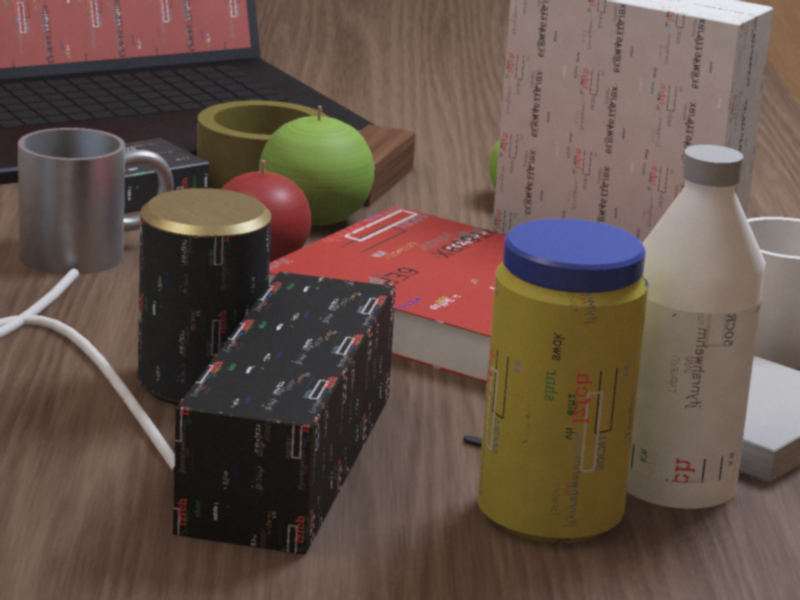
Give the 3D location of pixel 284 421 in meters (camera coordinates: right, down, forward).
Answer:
(-0.056, 0.059, 1.069)

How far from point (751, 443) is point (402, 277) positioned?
0.907 feet

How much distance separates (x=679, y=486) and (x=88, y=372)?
359 mm

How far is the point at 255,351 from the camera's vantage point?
45.24 inches

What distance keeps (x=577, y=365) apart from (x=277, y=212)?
404 mm

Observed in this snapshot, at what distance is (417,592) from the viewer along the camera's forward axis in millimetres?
1064

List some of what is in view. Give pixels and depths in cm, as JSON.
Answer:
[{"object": "bottle", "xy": [697, 339], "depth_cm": 113.2}, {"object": "jar", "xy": [562, 379], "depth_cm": 108.2}]

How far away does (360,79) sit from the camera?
1.917 metres

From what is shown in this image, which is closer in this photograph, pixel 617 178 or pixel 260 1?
pixel 617 178

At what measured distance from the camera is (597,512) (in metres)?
1.115

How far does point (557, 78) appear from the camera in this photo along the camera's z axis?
4.747 feet

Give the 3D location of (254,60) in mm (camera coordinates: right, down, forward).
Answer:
(-127, -209, 1910)

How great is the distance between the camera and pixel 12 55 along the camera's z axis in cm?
181.2

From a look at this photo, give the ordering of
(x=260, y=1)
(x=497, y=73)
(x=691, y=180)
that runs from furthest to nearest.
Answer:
(x=260, y=1)
(x=497, y=73)
(x=691, y=180)

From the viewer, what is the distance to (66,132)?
1.467m

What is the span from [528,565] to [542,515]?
28 mm

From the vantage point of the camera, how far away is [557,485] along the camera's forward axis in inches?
43.41

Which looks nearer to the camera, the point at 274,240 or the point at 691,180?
the point at 691,180
